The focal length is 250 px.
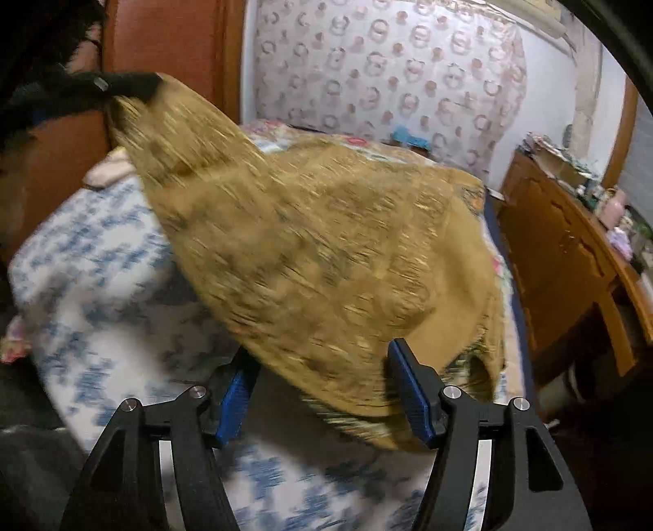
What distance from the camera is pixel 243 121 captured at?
6.769 ft

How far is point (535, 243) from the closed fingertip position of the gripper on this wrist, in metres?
1.647

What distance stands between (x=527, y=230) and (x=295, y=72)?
2155mm

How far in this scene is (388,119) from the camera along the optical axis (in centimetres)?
174.9

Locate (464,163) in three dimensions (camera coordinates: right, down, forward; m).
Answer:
(1.145, -0.960, 1.749)

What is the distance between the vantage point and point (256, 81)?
175.2 cm

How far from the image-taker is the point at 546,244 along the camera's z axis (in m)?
1.038

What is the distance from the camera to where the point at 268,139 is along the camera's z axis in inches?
50.09

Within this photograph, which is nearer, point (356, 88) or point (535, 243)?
point (535, 243)

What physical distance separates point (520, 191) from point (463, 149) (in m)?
0.588

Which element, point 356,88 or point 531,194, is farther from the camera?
point 356,88

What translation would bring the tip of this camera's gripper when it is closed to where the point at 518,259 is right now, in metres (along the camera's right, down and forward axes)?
(1.265, -0.172, 1.219)

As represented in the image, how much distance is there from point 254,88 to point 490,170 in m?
2.224

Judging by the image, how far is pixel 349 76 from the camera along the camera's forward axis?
157.1cm

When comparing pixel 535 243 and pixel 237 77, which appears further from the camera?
pixel 237 77

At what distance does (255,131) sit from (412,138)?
3.946 feet

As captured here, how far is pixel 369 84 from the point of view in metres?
1.583

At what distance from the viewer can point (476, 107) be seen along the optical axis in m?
1.389

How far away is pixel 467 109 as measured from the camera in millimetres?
1443

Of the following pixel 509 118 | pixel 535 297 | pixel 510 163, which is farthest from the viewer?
pixel 510 163

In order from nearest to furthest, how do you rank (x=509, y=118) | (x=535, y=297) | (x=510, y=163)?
(x=535, y=297), (x=509, y=118), (x=510, y=163)

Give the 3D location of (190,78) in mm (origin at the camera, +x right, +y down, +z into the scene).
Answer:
(-665, -988, 833)

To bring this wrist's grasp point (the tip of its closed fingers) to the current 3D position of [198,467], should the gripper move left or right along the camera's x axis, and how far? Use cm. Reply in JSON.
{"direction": "left", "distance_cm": 3.2}

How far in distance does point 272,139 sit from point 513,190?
1.777 metres

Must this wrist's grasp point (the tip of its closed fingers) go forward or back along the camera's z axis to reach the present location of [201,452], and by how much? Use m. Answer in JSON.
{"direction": "back", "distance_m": 0.081}

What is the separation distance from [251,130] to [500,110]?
185.0 centimetres

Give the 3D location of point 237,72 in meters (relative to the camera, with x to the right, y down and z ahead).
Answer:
(-0.743, -1.730, 1.524)
